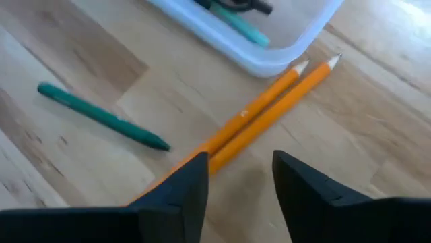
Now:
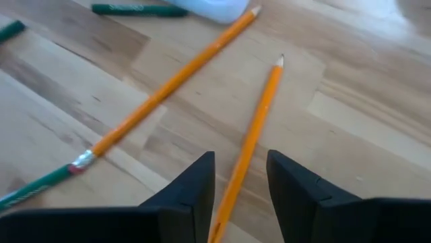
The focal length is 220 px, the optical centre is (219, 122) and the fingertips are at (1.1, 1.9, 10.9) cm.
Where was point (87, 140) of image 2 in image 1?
[41, 196]
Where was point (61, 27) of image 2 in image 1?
[36, 25]
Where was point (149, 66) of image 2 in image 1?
[140, 108]
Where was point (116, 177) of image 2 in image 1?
out of view
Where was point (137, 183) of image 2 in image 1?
out of view
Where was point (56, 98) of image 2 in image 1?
[11, 127]
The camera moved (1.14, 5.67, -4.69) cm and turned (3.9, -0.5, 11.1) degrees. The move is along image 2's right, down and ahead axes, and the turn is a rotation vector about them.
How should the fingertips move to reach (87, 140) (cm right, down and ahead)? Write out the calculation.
Match in image 1: (41, 196)
Lens distortion: small
With the camera's turn undone = (41, 196) rotated by (-3.9, 0.5, -11.1) degrees = (58, 246)
Disparity in y = 246 - 140 = 106 px
Pixels from centre = 246 - 122 = 124 px
Depth = (focal length * move down - pixels from centre * move ahead) / disparity = (220 * 5.67 - 124 * (-4.69)) / 106 = (1247.4 - (-581.56)) / 106 = 1828.96 / 106 = 17.3 cm
Right of the camera = (x - centre x) * depth / focal length = (87 - 219) * 17.3 / 220 = -10.4 cm
Down from the camera = (y - centre y) * depth / focal length = (140 - 122) * 17.3 / 220 = 1.4 cm
From the fingertips = (right, down, depth) - fingertips = (-10.4, 1.4, 17.3) - (1.1, 1.9, 10.9) = (-11.5, -0.5, 6.4) cm
Is that point where the fingertips would close? no
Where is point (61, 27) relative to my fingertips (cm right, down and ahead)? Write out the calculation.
Match in image 1: (36, 25)
Lens distortion: small
With the camera's turn undone = (36, 25) rotated by (-3.9, 0.5, -11.1) degrees = (30, 78)
Disparity in y = 78 - 27 = 51 px
Pixels from centre = 78 - 122 = -44 px
Depth = (focal length * move down - pixels from centre * move ahead) / disparity = (220 * 5.67 - (-44) * (-4.69)) / 51 = (1247.4 - 206.36) / 51 = 1041.04 / 51 = 20.4 cm
Right of the camera ~ -14.9 cm
Down from the camera ~ -8.9 cm
From the fingertips = (right, down, depth) - fingertips = (-14.9, -8.9, 20.4) - (1.1, 1.9, 10.9) = (-16.0, -10.8, 9.5) cm
Is that point where the fingertips would close? no
